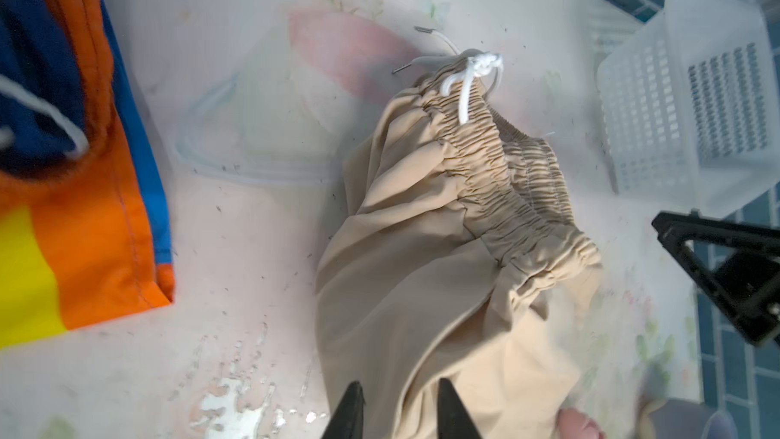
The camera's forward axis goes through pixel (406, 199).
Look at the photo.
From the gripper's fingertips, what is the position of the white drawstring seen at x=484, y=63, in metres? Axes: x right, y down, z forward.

0.059, -0.152, 0.103

